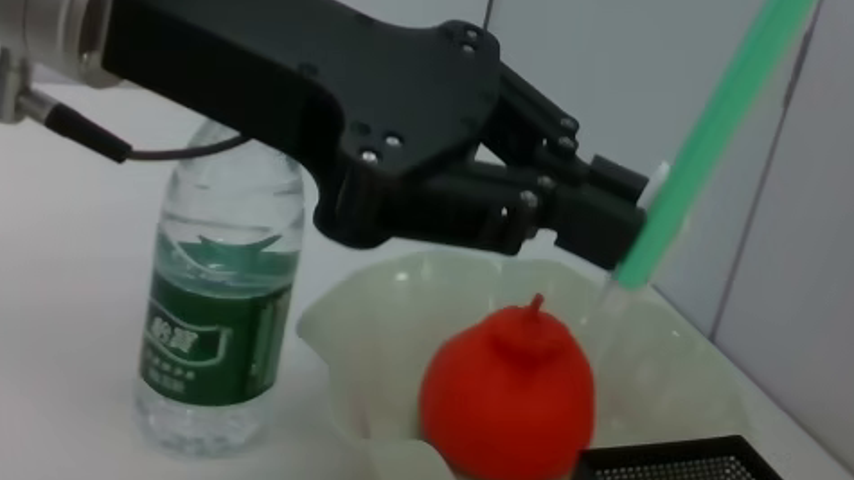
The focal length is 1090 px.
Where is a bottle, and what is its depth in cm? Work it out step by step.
Location: (218, 299)
Edges: (149, 288), (288, 307)
Span in the image = √((288 - 149)² + (307 - 288)²) = 140 px
True span ≈ 5.7 cm
Depth = focal length × true span / span in the image = 1090 × 5.7 / 140 = 44.4 cm
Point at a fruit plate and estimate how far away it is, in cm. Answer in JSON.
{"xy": [356, 335], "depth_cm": 54.1}
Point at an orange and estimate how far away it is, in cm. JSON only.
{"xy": [509, 400], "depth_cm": 50.2}
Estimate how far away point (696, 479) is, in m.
0.40
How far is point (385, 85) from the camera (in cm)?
32.4
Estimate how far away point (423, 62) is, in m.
0.34
